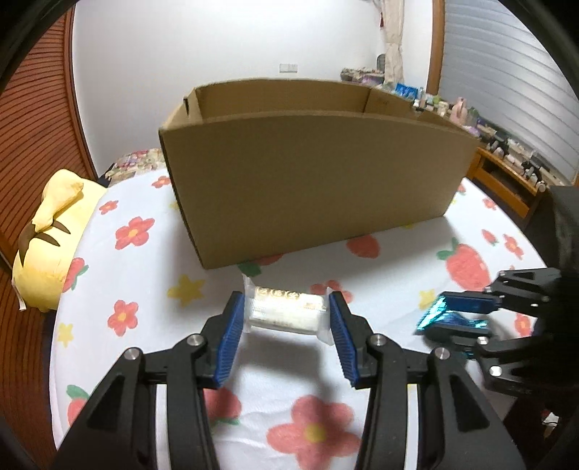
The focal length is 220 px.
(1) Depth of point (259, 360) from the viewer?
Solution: 0.129 m
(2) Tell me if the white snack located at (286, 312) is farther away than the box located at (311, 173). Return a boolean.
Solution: false
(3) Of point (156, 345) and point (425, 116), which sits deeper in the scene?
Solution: point (425, 116)
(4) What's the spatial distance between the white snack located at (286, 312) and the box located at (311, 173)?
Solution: 0.087 m
